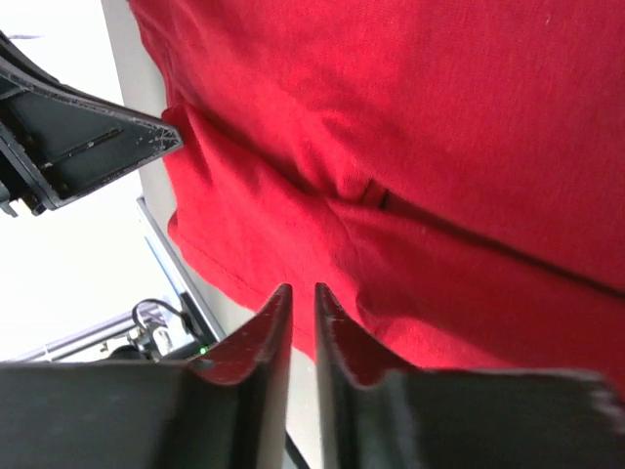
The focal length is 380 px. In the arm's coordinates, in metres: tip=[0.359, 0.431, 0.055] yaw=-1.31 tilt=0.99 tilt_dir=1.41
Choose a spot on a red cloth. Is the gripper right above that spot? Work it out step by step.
Red cloth: pixel (417, 155)
Spot straight below the gripper: (336, 274)
Error right in the picture ≈ 0.026 m
Error up in the picture ≈ 0.056 m
Picture right, in the arm's axes = (cos(yaw), sin(yaw)) = (cos(-1.31), sin(-1.31)) = (0.258, -0.966)
Picture up, in the arm's axes = (-sin(yaw), cos(yaw)) = (0.966, 0.258)
Move = error right × picture right + error up × picture up = 0.026 × (0.258, -0.966) + 0.056 × (0.966, 0.258) = (0.061, -0.011) m
Goal = tip + move = (0.359, 0.431) + (0.061, -0.011) = (0.420, 0.420) m
Distance to move = √(0.061² + (-0.011)²) = 0.062 m
Lined up (within 0.02 m)? 0.062 ≥ 0.02, so no
